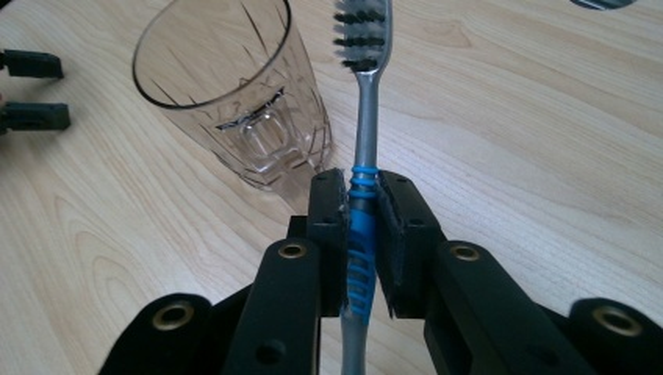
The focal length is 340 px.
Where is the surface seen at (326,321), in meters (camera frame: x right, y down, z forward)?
(-0.003, 0.074, 0.188)

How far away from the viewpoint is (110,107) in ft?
0.98

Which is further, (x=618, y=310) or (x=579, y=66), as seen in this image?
(x=579, y=66)

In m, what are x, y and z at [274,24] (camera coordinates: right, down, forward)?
(-0.030, -0.087, 0.181)

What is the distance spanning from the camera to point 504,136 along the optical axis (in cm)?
20.7

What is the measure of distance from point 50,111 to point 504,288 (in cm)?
34.9

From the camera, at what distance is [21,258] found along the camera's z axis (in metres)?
0.25

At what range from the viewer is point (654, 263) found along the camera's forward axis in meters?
0.17

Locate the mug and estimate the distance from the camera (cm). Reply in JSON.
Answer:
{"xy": [235, 94], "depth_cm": 13.1}

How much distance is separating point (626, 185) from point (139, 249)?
0.30 m

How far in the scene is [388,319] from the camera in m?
0.18

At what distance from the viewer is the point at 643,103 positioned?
197 mm

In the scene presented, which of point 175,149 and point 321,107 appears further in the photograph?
point 175,149

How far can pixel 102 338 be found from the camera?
21.4cm

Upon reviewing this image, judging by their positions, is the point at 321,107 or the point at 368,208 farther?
the point at 321,107

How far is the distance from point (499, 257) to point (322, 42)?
0.20 meters

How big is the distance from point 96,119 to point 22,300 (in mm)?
153

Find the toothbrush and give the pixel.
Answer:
(365, 117)

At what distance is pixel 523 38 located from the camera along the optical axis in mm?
234
